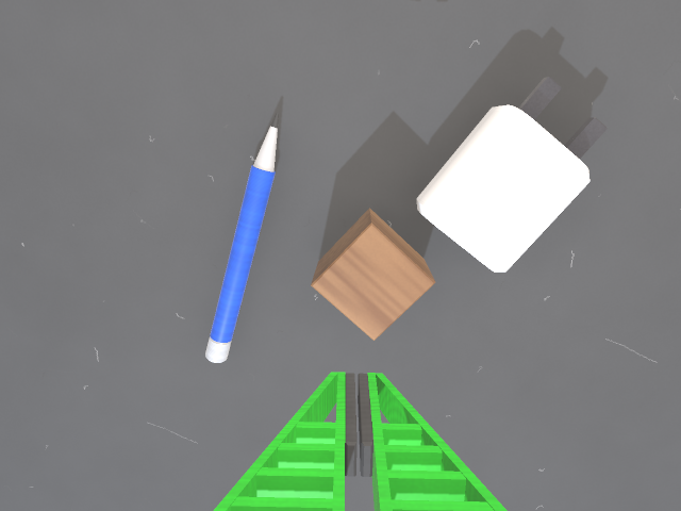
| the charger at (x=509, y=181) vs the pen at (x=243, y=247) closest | charger |
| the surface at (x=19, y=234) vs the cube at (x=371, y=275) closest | cube at (x=371, y=275) |
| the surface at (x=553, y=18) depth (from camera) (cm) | 16.0 |
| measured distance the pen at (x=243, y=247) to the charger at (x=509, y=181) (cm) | 10.3 |
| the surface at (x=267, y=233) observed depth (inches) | 7.3 |
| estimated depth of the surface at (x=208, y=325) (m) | 0.199 |
